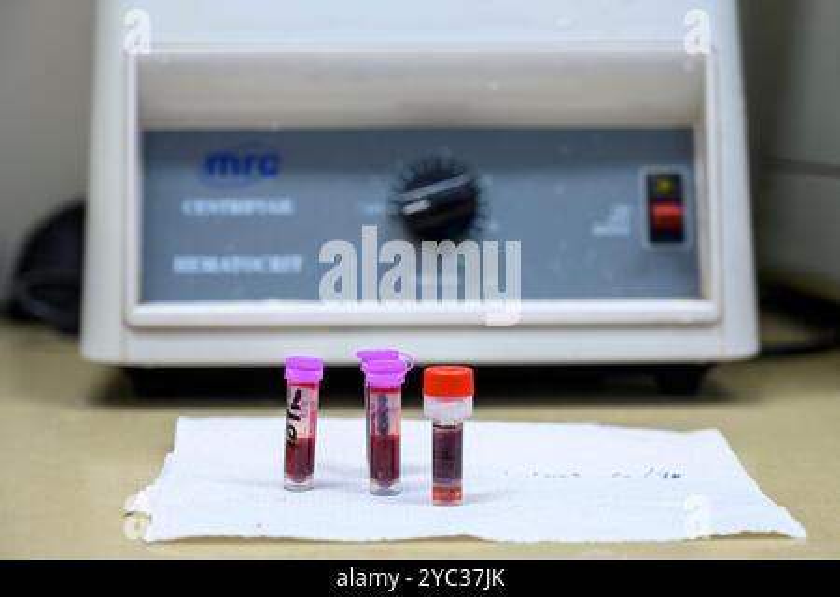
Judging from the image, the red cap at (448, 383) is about 1.6 cm long.
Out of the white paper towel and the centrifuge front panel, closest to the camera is the white paper towel.
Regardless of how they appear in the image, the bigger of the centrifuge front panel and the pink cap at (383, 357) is the centrifuge front panel.
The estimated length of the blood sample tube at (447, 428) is 4.4 cm.
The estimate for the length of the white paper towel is 21.1 cm.
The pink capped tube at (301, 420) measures 1.0 cm across.
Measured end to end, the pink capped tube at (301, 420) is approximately 4.3 cm.
